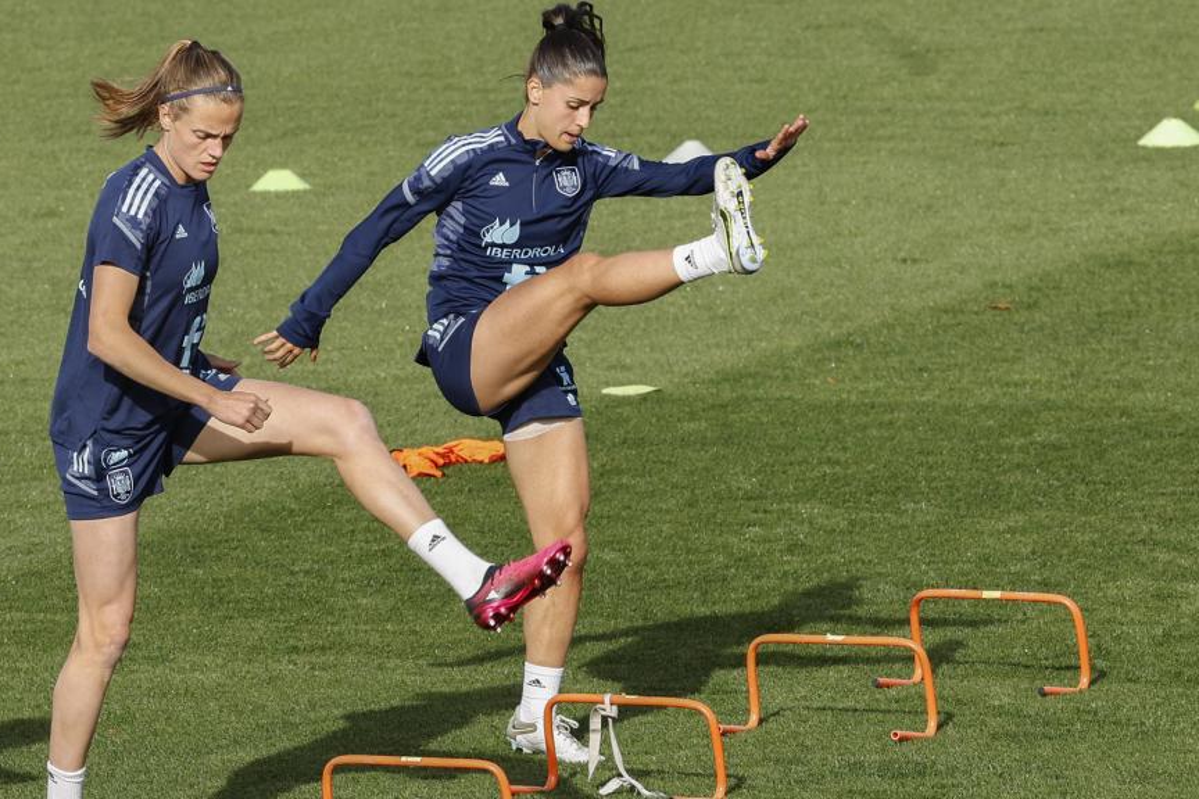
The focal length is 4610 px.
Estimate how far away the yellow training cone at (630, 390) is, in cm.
2834.4
